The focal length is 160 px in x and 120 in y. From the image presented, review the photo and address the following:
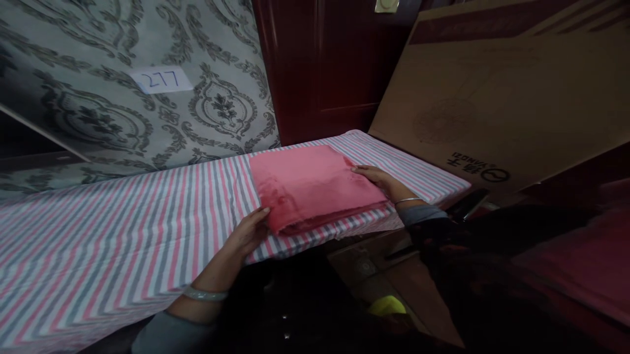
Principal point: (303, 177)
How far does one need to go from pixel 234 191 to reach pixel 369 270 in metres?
0.981

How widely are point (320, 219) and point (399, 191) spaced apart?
203 mm

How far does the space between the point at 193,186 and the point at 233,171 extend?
0.140m

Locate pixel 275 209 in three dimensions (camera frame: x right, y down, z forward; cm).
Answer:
(-6.2, 9.3, 34.5)

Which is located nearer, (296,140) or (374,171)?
(374,171)

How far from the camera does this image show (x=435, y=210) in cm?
30.5

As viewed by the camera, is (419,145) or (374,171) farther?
(419,145)

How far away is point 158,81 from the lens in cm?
44.4

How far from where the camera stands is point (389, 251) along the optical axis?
3.240 feet

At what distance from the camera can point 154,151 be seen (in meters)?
0.599

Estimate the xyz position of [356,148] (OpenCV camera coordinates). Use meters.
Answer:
(0.240, -0.172, 0.716)

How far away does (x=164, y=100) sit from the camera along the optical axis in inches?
19.05

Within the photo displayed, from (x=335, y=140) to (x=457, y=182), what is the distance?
19.95 inches

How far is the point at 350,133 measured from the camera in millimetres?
863

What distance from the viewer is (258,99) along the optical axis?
22.78 inches

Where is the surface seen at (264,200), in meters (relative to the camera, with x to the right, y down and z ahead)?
(-0.097, 0.075, 0.392)

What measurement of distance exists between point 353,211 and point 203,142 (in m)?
0.645

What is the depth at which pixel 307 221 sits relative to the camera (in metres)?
0.327

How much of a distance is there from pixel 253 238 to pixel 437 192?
21.70 inches

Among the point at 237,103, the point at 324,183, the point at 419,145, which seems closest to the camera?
the point at 324,183

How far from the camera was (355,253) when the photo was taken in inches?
38.31

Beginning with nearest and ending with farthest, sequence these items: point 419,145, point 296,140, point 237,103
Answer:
point 237,103
point 419,145
point 296,140
